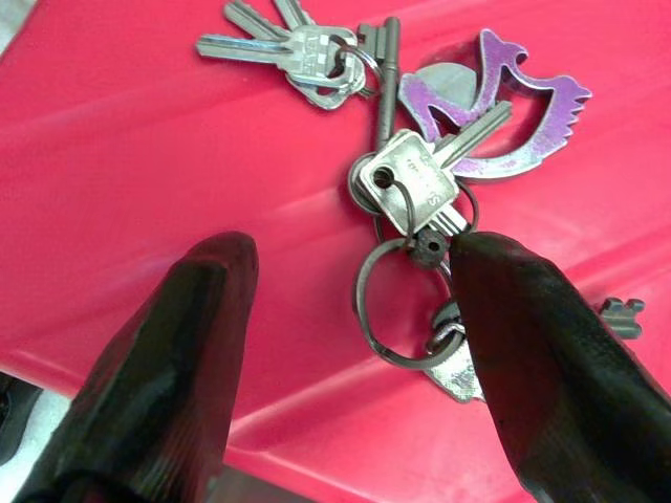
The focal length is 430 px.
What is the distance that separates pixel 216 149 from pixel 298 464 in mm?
87

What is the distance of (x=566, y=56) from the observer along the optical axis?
13.2 centimetres

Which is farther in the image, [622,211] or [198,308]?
[622,211]

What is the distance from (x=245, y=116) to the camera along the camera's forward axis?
0.395 ft

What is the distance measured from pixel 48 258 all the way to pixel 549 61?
156 millimetres

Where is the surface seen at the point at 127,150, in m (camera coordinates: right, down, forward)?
(-0.056, -0.026, 0.115)

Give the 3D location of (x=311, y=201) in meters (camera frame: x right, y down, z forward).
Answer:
(-0.005, -0.012, 0.118)

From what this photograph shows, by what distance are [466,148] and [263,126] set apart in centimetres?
5.7

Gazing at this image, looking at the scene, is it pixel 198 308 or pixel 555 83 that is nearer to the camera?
pixel 198 308

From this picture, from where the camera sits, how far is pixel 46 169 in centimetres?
11.2

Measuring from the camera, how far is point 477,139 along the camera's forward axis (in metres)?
0.116

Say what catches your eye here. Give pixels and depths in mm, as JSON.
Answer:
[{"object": "purple winged charm", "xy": [502, 100], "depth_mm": 127}]

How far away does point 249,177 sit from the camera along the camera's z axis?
11.8 centimetres

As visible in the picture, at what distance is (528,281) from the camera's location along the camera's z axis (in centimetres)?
6.8

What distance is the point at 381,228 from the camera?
0.380 feet

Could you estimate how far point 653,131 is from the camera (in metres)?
0.133

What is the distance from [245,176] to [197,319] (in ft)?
0.207
